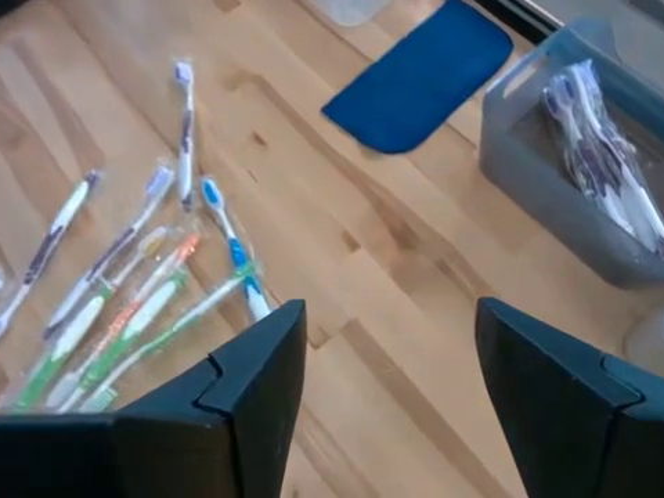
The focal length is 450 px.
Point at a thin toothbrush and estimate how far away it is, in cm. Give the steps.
Location: (159, 184)
Edges: (49, 338), (169, 170)
Size in pixels = sqrt((169 - 49)^2 + (338 - 170)^2) = 206 px
Real size: about 18.3 cm
Depth = focal length * real size / size in pixels = 450 * 18.3 / 206 = 40.0 cm
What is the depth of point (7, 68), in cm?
51.3
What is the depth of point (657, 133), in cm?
39.4
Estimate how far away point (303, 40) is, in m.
0.485
